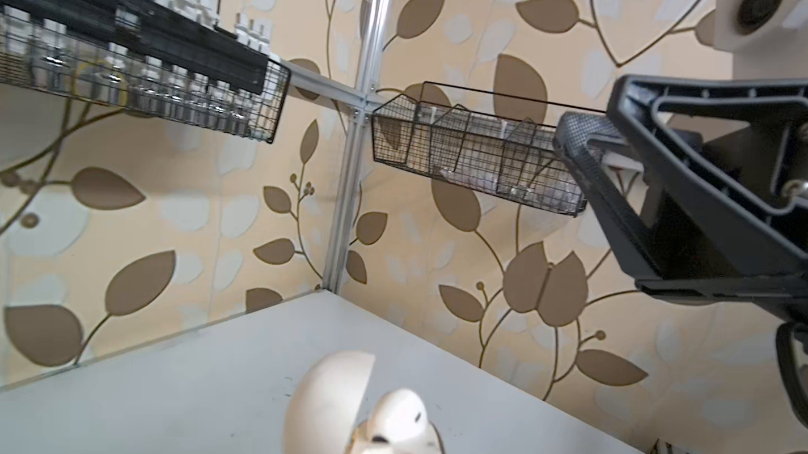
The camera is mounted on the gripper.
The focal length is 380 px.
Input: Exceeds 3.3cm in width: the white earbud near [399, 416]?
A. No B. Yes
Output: A
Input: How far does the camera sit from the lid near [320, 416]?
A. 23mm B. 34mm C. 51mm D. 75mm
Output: D
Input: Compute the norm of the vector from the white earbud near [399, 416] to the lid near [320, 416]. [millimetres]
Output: 18mm
